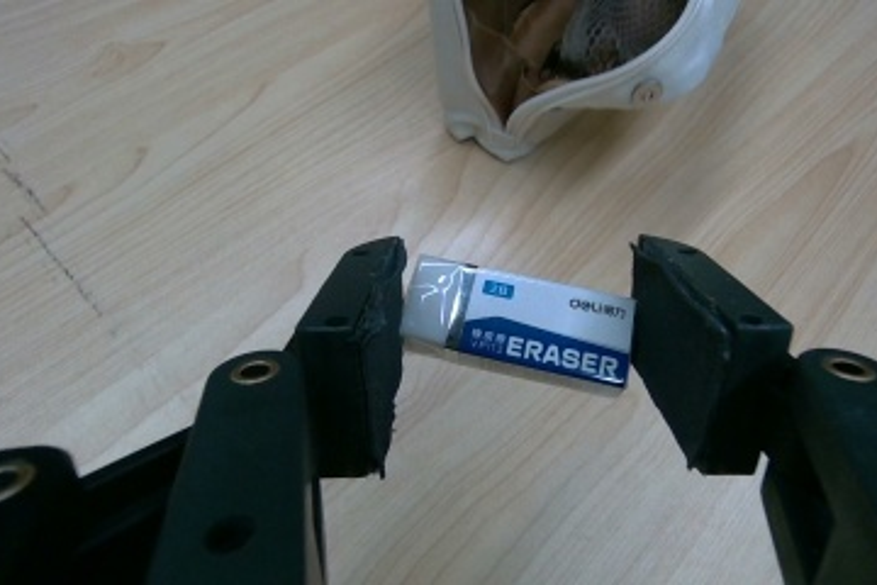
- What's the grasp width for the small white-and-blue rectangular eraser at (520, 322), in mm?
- I'd put it at 18 millimeters.
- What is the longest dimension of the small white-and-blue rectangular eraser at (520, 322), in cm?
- close to 4.2 centimeters
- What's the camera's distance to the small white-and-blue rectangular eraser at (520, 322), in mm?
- I'd say 96 millimeters.
